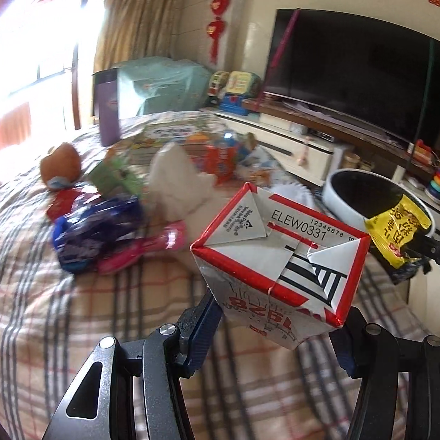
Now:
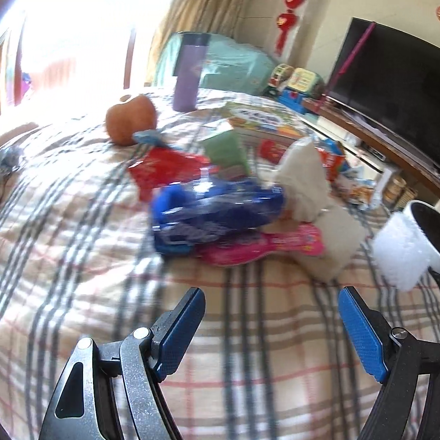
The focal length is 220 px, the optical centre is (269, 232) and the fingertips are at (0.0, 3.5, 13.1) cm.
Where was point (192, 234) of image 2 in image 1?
[80, 252]
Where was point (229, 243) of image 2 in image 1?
[109, 254]
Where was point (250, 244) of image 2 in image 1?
[124, 251]
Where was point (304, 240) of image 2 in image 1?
[168, 238]
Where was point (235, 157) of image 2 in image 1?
[113, 180]
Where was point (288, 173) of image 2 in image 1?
[156, 180]
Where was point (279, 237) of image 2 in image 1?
[150, 239]
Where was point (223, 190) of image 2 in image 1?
[92, 211]
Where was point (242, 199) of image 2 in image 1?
[105, 215]
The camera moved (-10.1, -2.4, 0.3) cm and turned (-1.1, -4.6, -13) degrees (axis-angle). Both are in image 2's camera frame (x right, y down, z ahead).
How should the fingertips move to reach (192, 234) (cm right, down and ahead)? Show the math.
In image 1: (80, 252)
Lens distortion: too large to triangulate
Estimated depth: about 14.8 cm
Right of the camera: about -5.5 cm
Down from the camera: about 0.1 cm
From the fingertips = (right, down, depth) - fingertips = (-5.5, 0.1, 14.8) - (0.0, 3.5, 13.1) = (-5.5, -3.4, 1.7) cm
Is that point where the fingertips would close? no
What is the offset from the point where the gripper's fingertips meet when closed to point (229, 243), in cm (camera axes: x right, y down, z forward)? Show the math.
In image 1: (109, 254)
Lens distortion: too large to triangulate
Estimated depth: about 16.9 cm
Right of the camera = (x - centre x) * depth / focal length = (229 - 269) * 16.9 / 220 = -3.1 cm
Down from the camera = (y - centre y) * depth / focal length = (243 - 232) * 16.9 / 220 = 0.8 cm
From the fingertips = (right, down, depth) - fingertips = (-3.1, 0.8, 16.9) - (0.0, 3.5, 13.1) = (-3.1, -2.7, 3.8) cm
Is that point where the fingertips would close? no
